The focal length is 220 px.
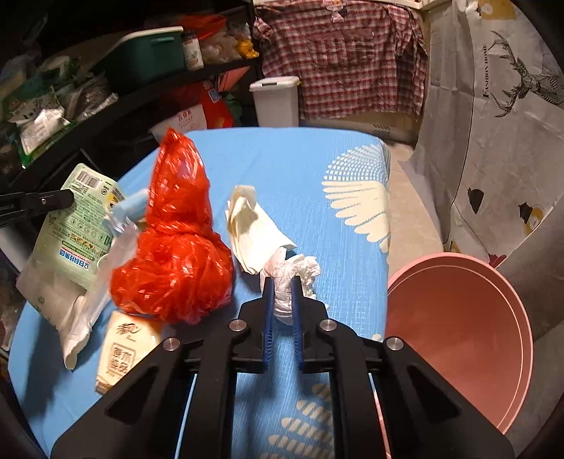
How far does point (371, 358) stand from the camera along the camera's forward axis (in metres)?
0.063

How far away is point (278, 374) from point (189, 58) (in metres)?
0.794

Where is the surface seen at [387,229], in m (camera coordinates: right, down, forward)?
(0.102, -0.002, 0.192)

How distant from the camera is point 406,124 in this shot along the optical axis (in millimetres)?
916

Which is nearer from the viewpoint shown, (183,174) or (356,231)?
(183,174)

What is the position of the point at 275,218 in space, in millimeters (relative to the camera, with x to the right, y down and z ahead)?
(-6, -14, 219)

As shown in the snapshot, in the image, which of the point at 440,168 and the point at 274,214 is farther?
the point at 440,168

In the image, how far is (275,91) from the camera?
775mm

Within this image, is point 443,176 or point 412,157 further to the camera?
point 412,157

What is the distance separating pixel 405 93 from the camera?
0.750 meters

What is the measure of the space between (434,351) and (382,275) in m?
0.286

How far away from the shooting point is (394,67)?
0.683 metres

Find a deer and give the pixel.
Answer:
(529, 85)

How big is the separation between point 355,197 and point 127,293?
228mm

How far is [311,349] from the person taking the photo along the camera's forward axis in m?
0.068

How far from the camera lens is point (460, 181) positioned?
0.413 meters

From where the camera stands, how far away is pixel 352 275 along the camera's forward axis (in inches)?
6.40

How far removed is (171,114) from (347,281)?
708 millimetres

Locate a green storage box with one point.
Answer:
[148,53]
